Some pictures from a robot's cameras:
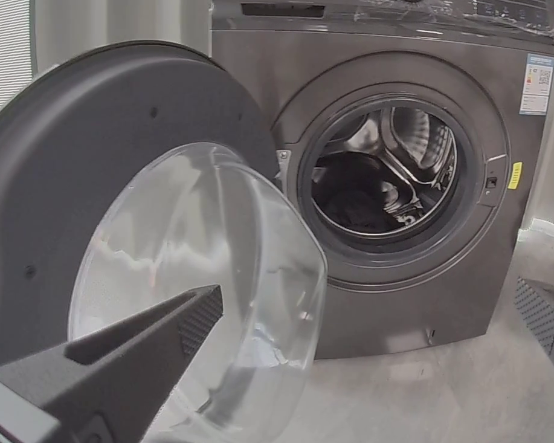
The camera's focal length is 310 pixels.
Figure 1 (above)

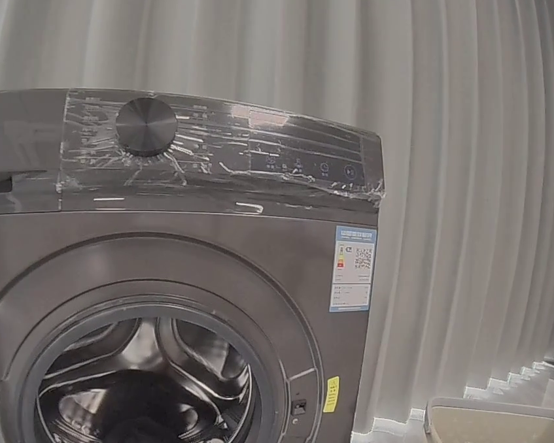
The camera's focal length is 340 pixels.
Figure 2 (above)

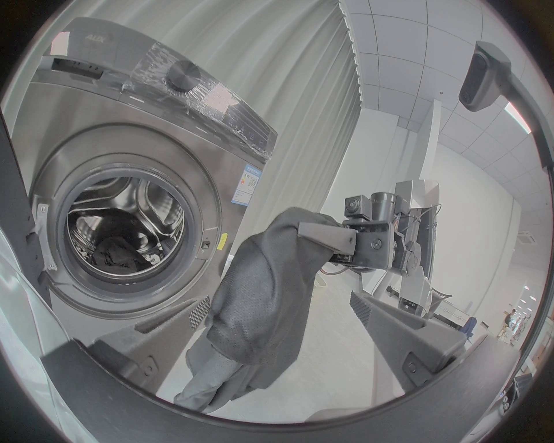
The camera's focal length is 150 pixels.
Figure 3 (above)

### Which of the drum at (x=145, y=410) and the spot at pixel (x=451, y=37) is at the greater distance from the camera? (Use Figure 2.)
The spot at pixel (x=451, y=37)

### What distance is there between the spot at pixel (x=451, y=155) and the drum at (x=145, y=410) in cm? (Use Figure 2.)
124.3cm

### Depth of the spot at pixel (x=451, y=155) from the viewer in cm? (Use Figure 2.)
117.4cm

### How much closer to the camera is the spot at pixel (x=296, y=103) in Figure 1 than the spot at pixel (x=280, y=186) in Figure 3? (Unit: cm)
86.6cm

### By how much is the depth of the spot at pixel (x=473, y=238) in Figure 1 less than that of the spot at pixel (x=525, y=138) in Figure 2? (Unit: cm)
85.1cm

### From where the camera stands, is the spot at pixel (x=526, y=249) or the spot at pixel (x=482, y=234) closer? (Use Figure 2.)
The spot at pixel (x=482, y=234)

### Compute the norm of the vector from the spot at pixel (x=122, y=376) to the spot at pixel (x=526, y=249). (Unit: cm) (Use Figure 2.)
182.3cm

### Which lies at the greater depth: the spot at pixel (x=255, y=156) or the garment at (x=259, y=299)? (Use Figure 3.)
The spot at pixel (x=255, y=156)

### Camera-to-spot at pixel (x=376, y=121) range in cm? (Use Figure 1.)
71.7cm

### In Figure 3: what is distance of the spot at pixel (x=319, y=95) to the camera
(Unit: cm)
108.3cm

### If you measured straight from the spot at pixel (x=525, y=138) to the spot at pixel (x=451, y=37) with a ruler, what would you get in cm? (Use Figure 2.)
62.8cm

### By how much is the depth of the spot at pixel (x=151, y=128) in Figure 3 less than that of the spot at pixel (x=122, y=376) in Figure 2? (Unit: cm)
41.4cm

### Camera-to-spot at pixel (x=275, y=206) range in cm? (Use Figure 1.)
35.9cm

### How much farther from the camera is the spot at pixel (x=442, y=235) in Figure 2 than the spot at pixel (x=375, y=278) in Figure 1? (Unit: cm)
57.9cm

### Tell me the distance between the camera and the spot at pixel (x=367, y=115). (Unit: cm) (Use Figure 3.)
220.5cm

